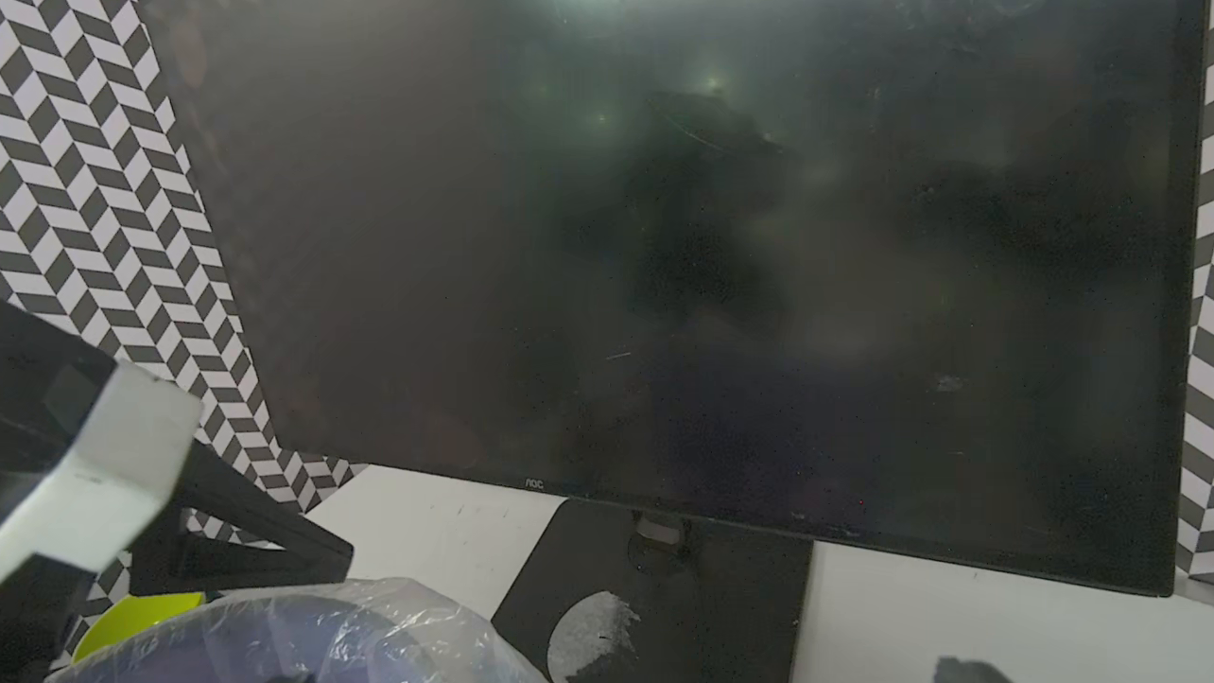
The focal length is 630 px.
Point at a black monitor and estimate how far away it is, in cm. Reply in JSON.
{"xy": [686, 88], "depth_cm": 27.1}
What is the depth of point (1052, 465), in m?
0.237
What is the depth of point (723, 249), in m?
0.283
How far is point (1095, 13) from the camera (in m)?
0.196
